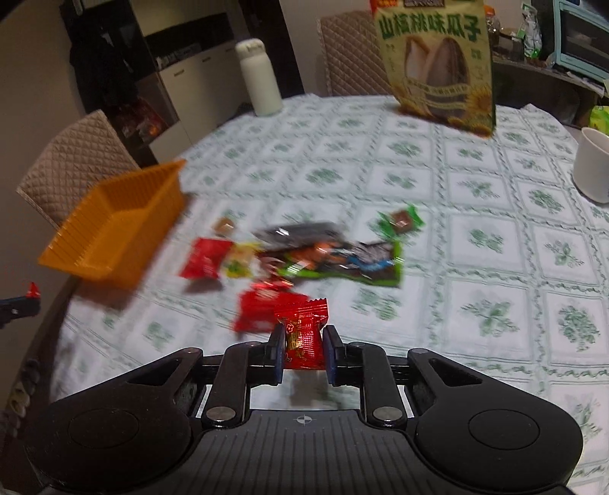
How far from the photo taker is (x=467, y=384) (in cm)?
6.8

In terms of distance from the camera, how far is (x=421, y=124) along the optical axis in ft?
1.38

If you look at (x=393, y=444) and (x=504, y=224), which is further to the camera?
(x=504, y=224)

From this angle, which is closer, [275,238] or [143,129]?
[275,238]

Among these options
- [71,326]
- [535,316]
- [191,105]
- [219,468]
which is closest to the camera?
[219,468]

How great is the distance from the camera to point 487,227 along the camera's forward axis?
0.834 feet

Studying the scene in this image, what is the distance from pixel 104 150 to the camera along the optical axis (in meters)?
0.79

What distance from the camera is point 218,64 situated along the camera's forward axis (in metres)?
2.19

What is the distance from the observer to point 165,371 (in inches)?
3.01

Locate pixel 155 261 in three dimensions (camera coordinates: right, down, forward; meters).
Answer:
(-0.198, -0.003, 0.343)

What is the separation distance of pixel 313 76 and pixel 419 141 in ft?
3.86

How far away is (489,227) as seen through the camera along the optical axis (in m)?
0.25

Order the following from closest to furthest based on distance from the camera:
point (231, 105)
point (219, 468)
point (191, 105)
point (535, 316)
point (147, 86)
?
point (219, 468), point (535, 316), point (147, 86), point (191, 105), point (231, 105)

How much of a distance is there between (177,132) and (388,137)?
2195 millimetres

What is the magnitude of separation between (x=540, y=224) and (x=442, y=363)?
0.931ft

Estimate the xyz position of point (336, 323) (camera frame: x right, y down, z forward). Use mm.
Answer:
(27, 49, 231)

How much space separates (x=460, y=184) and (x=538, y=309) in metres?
0.18

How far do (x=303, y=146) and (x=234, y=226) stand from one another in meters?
0.20

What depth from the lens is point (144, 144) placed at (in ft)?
6.04

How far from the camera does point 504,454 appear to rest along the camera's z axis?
3.6 cm

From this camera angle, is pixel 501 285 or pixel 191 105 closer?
pixel 501 285

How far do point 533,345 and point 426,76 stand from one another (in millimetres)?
412

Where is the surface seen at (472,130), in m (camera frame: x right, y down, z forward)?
(0.279, -0.220, 0.376)
